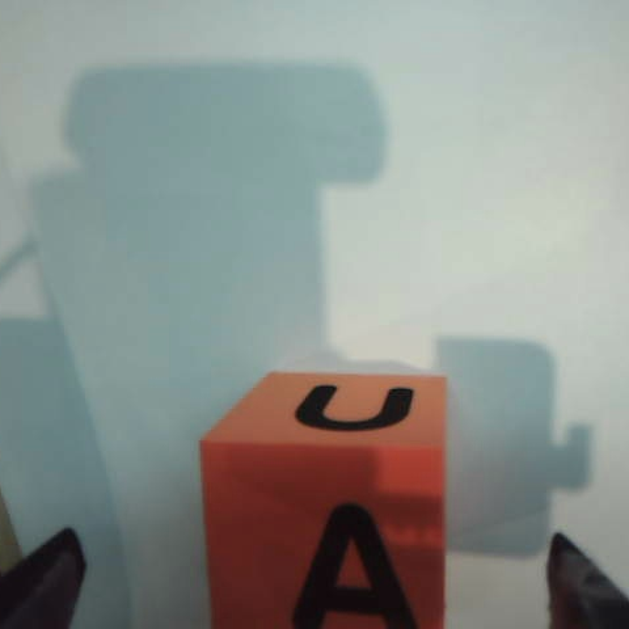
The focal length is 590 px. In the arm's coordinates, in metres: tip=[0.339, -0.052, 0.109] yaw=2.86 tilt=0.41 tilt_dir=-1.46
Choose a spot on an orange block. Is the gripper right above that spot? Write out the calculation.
Orange block: pixel (325, 503)
Going straight down, the gripper lands at: (346, 483)
Offset right in the image ≈ -0.005 m
Offset up in the image ≈ -0.006 m
Image right, in the arm's axes = (cos(yaw), sin(yaw)) = (cos(2.86), sin(2.86)) = (-0.961, 0.278)
Image up, in the arm's axes = (-sin(yaw), cos(yaw)) = (-0.278, -0.961)
Move = offset right × image right + offset up × image up = -0.005 × (-0.961, 0.278) + (-0.006) × (-0.278, -0.961) = (0.006, 0.004) m
New position = tip + move = (0.339, -0.052) + (0.006, 0.004) = (0.345, -0.048) m
Length of the move = √(0.006² + 0.004²) = 0.007 m
Lined up (within 0.02 m)? 0.007 < 0.02, so yes
